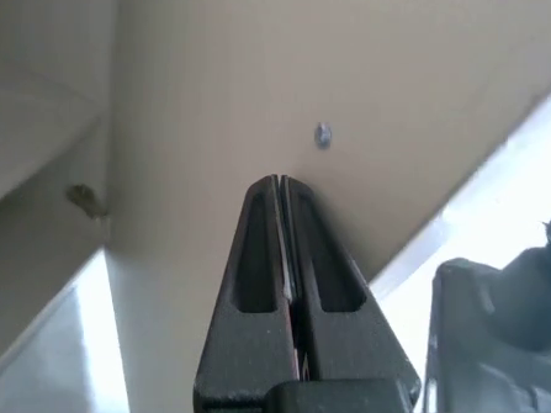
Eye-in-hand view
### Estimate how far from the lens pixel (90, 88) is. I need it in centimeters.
About 45.0 cm.

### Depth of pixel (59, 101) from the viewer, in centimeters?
About 44.4 cm.

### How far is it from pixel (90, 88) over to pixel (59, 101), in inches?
About 1.5 in.

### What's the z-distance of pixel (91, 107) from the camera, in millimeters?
About 458 mm.

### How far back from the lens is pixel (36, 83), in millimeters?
About 444 mm.

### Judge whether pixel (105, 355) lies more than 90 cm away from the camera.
No.

